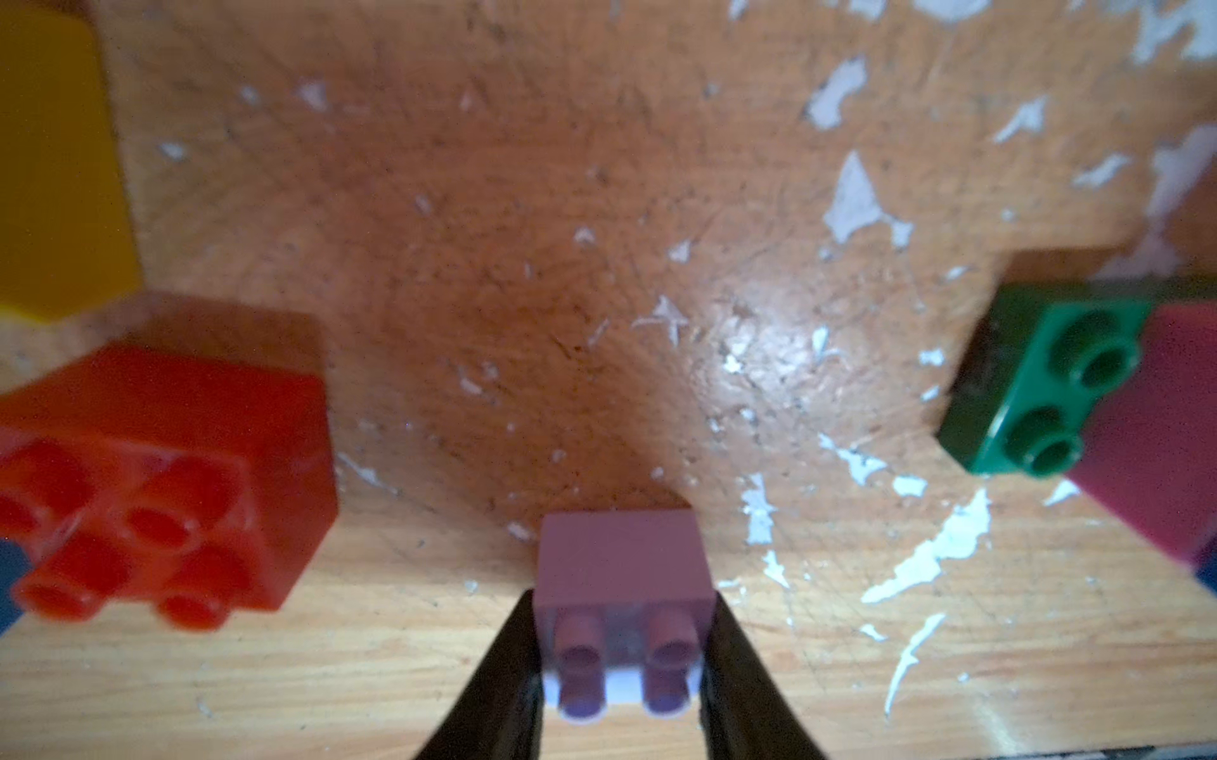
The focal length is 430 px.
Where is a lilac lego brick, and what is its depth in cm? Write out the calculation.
Pixel: (623, 600)
Endpoints: (535, 618), (712, 613)
Apparent size = √((712 − 535)² + (618 − 613)²) = 177 px
Physical size ≈ 3.1 cm
Depth = focal length × physical size / apparent size = 430 × 3.1 / 177 = 7.5 cm
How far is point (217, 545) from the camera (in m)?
0.061
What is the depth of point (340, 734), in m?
0.122
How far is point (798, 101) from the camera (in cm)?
5.5
